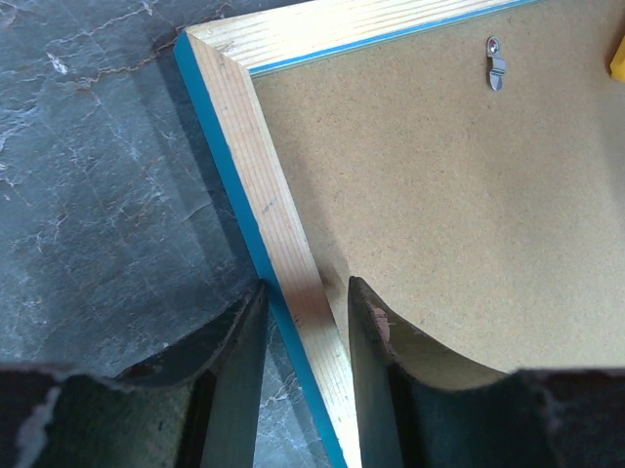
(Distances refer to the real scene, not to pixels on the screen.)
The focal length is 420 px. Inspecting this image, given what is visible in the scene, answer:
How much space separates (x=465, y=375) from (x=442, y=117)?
12.9 cm

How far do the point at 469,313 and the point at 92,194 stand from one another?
15.4 cm

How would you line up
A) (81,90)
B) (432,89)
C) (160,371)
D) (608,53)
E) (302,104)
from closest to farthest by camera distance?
1. (160,371)
2. (81,90)
3. (302,104)
4. (432,89)
5. (608,53)

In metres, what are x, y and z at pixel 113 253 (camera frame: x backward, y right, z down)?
(-0.131, -0.062, 0.006)

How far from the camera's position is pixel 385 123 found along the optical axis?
0.159 m

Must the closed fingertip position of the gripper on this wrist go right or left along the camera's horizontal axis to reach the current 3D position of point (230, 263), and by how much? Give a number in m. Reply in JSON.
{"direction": "left", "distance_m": 0.026}

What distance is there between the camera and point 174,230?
0.138 m

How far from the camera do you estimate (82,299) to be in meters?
0.128

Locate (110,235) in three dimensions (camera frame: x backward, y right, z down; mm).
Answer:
(-130, -62, 0)

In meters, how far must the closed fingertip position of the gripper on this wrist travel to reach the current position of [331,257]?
0.015

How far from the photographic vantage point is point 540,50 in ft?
0.636

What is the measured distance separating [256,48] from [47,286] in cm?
9.4

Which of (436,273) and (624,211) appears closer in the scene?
(436,273)

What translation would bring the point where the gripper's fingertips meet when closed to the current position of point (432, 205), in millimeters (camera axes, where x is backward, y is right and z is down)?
(-22, 51, -31)

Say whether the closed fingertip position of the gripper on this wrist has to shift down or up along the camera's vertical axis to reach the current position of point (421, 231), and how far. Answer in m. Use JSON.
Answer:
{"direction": "up", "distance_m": 0.020}

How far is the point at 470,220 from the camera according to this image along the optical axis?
0.181 metres

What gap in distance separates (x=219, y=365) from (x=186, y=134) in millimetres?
87

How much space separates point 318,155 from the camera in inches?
5.84

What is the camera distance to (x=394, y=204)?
0.164 metres

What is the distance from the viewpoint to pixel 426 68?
0.166m

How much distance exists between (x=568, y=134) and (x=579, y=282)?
2.99 inches

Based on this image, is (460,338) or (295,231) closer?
(295,231)

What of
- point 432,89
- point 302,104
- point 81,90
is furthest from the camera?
point 432,89

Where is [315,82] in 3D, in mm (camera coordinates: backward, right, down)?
(-146, 1, -52)

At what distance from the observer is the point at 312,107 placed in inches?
5.75

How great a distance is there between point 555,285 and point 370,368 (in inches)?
6.29
